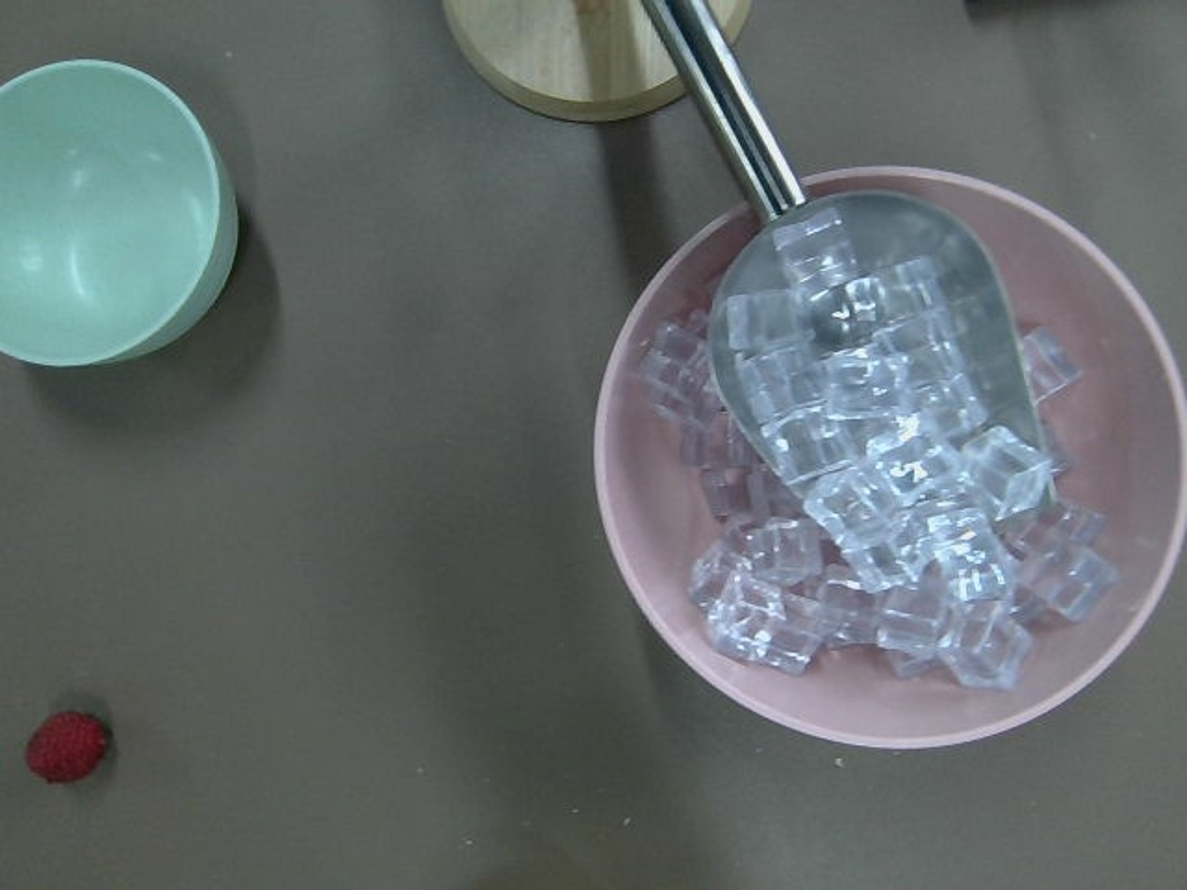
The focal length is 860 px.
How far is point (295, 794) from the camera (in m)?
0.399
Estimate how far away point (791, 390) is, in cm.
30.5
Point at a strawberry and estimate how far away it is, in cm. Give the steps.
Location: (69, 748)
Edges: (40, 726), (99, 768)
Size in the image = √((99 − 40)² + (768 − 726)²) = 72 px
True size ≈ 3.2 cm
Distance from the camera = focal length × true size ÷ size in the image = 860 × 3.2 ÷ 72 = 38.2 cm
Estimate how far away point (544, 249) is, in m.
0.405
